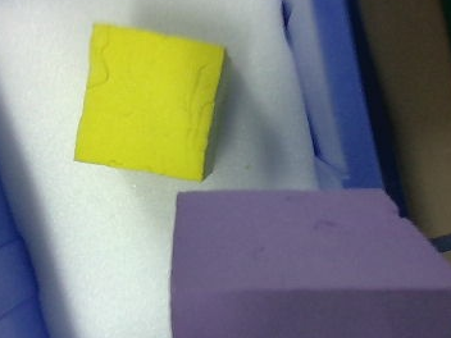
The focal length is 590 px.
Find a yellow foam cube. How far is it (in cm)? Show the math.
Location: (151, 90)
Edges: (137, 169), (160, 35)
Size in the image = sqrt((160 - 137)^2 + (169 - 35)^2) = 136 px
Actual size ≈ 5.9 cm
Depth = focal length * actual size / size in the image = 590 * 5.9 / 136 = 25.6 cm
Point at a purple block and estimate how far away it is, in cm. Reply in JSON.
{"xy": [317, 307], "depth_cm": 11.5}
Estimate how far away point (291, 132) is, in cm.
31.8
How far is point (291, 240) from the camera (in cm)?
13.1
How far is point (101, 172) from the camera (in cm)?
32.6
